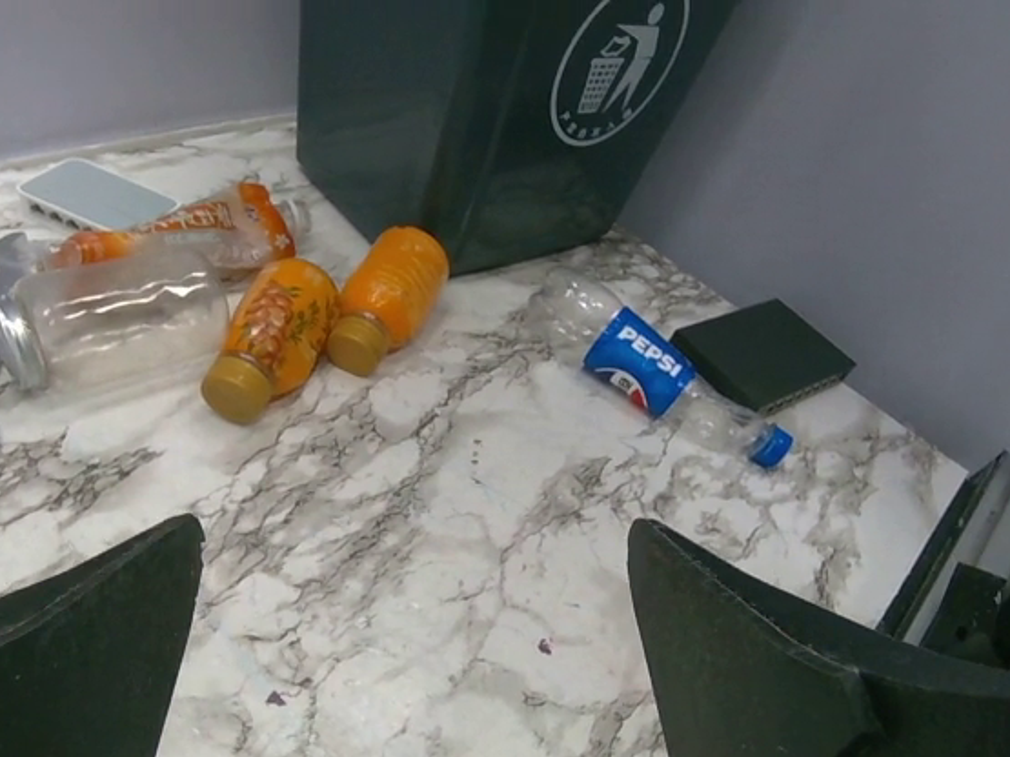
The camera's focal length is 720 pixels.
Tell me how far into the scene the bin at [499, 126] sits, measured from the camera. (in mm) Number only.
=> 506
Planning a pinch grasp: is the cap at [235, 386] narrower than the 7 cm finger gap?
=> Yes
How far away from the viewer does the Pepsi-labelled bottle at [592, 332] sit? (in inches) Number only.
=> 22.5
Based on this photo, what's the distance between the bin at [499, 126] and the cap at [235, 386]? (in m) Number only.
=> 0.263
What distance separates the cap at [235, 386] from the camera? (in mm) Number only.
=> 435
